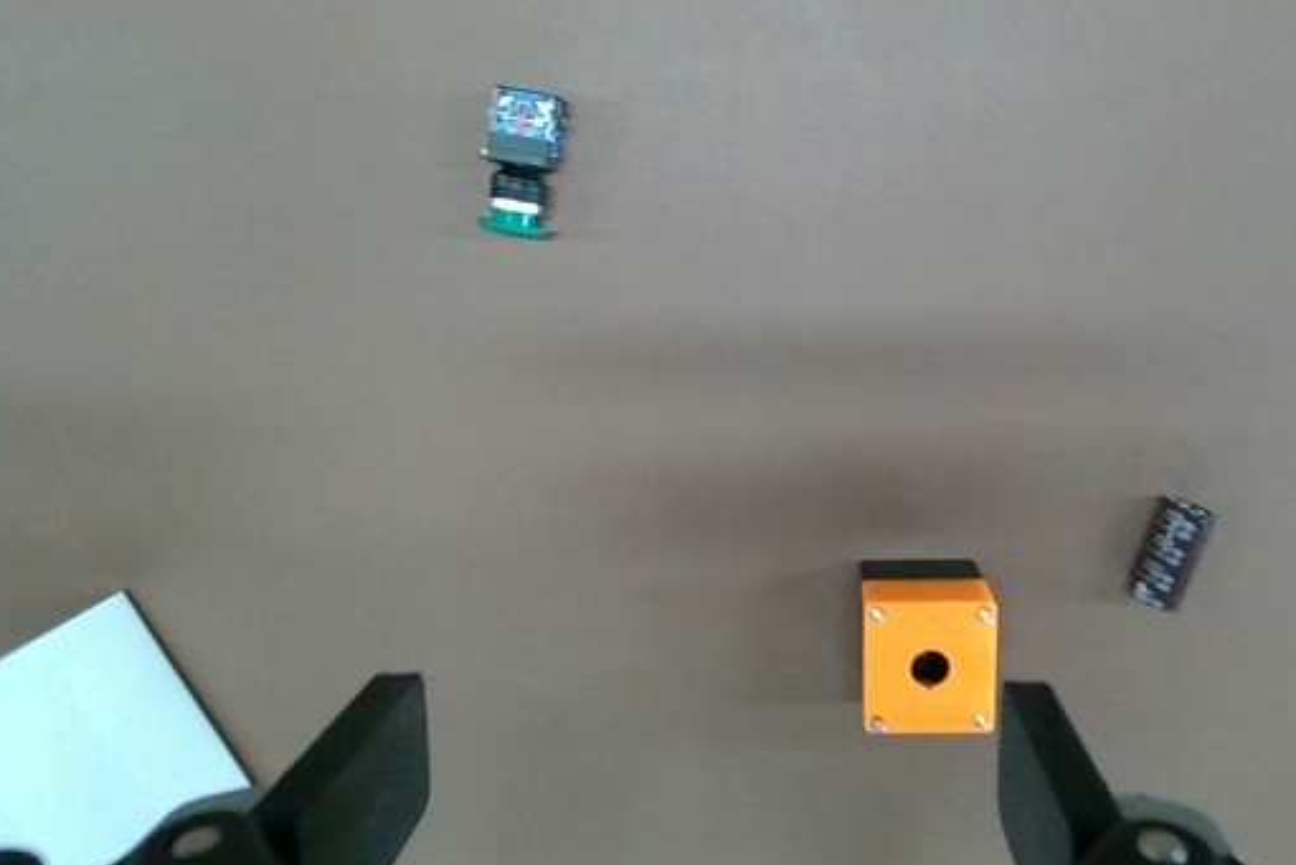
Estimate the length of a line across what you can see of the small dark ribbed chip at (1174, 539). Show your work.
Actual span: about 6.3 cm
Edge pixels: (1149, 604), (1190, 502)
Apparent span = sqrt((1190 - 1149)^2 + (604 - 502)^2) = 110 px
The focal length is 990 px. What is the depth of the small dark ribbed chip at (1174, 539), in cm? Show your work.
Distance from the camera = focal length * actual span / apparent span = 990 * 6.3 / 110 = 56.7 cm
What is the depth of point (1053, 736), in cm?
12.8
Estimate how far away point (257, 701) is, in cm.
61.5
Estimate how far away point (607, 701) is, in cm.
61.1
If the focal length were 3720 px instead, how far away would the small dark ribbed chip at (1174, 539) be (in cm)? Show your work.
Distance from the camera = focal length * actual span / apparent span = 3720 * 6.3 / 110 = 213.1 cm
